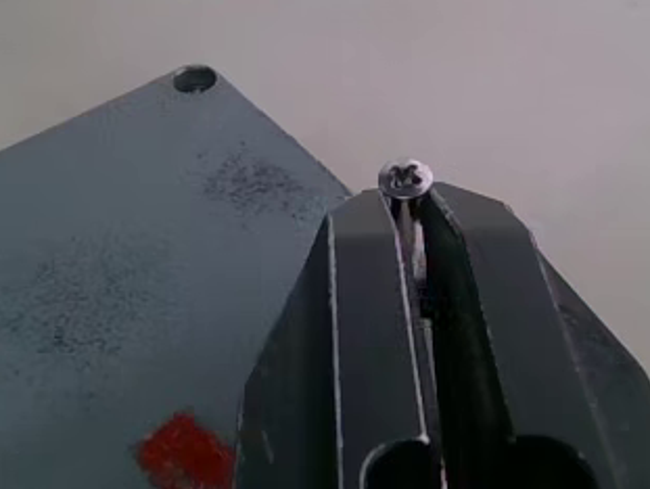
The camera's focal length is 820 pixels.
Q1. How far does the camera sit from the spot at pixel (x=122, y=473) (inches)?
A1. That's 4.1 in.

Q2. How far does the camera sit from the spot at pixel (x=364, y=306) (inches)?
A2. That's 2.8 in.

Q3. How far does the camera sit from the spot at pixel (x=42, y=446) (inches)?
A3. That's 4.2 in.

Q4. How far does the camera sit from the small metal screw at pixel (x=406, y=182) (inches)?
A4. That's 4.0 in.

